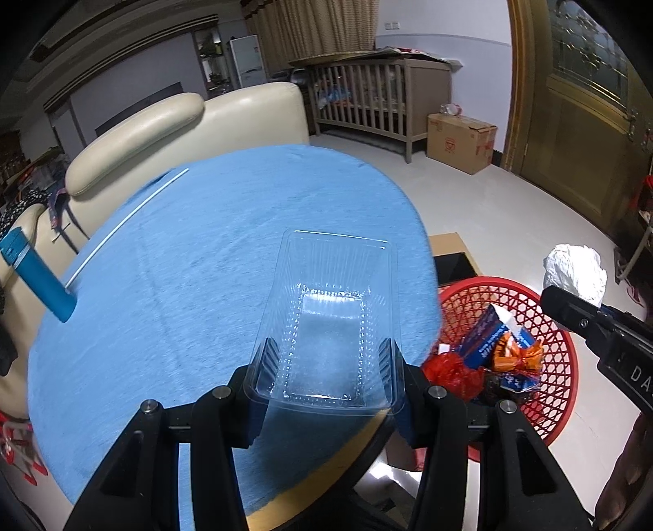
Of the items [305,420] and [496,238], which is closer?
[305,420]

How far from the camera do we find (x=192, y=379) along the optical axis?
0.21 meters

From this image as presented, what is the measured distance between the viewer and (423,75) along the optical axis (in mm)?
1249

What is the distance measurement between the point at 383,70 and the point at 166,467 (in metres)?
2.07

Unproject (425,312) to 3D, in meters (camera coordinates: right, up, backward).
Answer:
(0.094, -0.030, -0.226)

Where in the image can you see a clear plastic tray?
(333, 310)

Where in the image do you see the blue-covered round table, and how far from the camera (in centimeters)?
(196, 261), 32.3 centimeters

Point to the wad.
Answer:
(574, 269)

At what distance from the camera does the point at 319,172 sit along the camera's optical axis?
0.44 metres

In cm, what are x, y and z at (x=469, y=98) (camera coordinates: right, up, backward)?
(120.5, 152.6, -143.9)

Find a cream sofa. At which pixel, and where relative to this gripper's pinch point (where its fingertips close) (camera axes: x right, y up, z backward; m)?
[171, 126], offset (-0.452, 0.485, -0.401)

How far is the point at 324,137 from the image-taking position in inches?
91.89

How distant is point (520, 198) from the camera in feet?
4.35

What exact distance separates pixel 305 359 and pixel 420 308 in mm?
145

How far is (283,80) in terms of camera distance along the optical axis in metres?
2.74

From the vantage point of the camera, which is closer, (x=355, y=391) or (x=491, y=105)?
(x=355, y=391)

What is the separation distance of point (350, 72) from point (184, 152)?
169.7cm

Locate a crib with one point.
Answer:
(379,102)

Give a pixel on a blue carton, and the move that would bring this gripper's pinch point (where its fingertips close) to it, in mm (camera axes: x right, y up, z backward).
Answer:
[489,331], offset (215, -32, -145)

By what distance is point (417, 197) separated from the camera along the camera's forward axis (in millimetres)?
1409

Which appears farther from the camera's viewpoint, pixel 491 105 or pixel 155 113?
pixel 491 105

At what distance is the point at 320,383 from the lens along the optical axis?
12.1 centimetres

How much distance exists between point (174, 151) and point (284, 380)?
798mm
